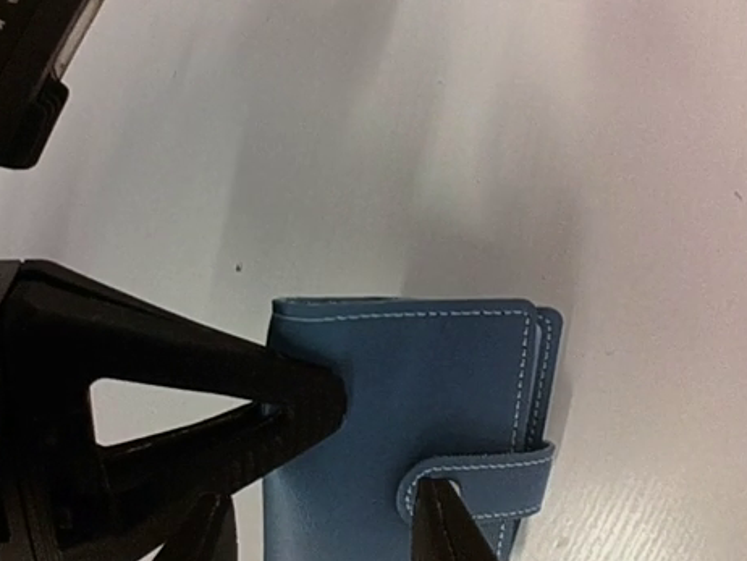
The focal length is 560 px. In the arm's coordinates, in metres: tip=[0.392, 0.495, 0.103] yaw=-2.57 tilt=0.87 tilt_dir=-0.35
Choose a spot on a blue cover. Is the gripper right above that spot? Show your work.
Blue cover: pixel (448, 377)
Where the gripper would land: (426, 462)
Offset right in the picture ~ 0.007 m
Offset up in the picture ~ 0.023 m
Picture right, in the arm's axes = (cos(yaw), sin(yaw)) = (cos(-2.57), sin(-2.57)) = (-0.841, -0.541)
Picture up, in the arm's axes = (-sin(yaw), cos(yaw)) = (0.541, -0.841)
Move = offset right * picture right + offset up * picture up = 0.007 * (-0.841, -0.541) + 0.023 * (0.541, -0.841) = (0.007, -0.023) m
Target = tip + move = (0.392, 0.495) + (0.007, -0.023) = (0.399, 0.472) m
Distance to move = sqrt(0.007**2 + (-0.023)**2) = 0.024 m
Lined up (within 0.02 m)? 0.024 >= 0.02, so no
